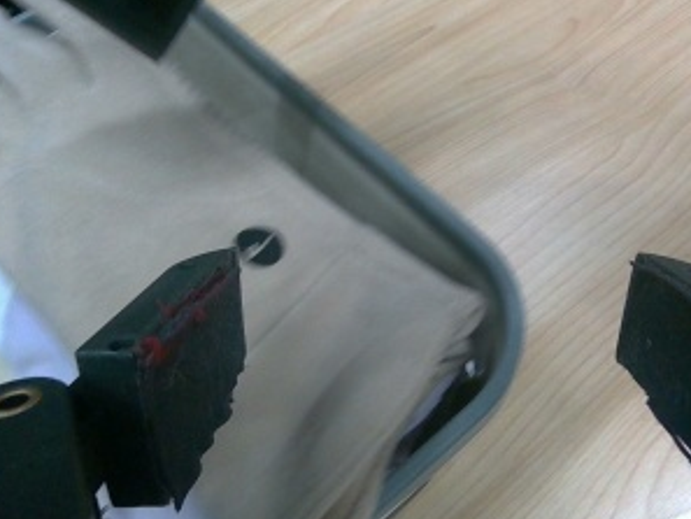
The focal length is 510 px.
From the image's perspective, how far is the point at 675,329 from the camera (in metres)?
0.077

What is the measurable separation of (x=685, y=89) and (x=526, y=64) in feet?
0.307

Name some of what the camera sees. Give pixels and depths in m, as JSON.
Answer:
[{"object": "glove", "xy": [129, 208], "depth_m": 0.157}]

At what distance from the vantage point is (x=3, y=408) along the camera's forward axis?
66mm

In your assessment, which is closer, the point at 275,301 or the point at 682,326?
the point at 682,326

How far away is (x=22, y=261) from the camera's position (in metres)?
0.150

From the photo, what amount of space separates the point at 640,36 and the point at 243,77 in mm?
259

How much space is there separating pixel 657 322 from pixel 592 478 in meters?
0.134

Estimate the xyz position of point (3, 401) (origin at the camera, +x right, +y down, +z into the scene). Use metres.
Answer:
(-0.042, 0.018, 0.066)

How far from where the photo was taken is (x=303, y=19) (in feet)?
1.213

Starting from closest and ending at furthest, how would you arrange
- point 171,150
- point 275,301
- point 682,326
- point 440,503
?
point 682,326 → point 275,301 → point 171,150 → point 440,503

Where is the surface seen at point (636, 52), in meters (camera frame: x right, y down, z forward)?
(0.184, -0.131, 0.304)

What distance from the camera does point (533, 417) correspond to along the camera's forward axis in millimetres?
201

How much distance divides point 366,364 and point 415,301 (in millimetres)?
24

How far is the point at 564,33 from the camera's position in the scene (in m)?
0.322

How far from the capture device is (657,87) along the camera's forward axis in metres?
0.287

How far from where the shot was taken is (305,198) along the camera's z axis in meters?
0.170

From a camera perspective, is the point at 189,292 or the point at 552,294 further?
the point at 552,294
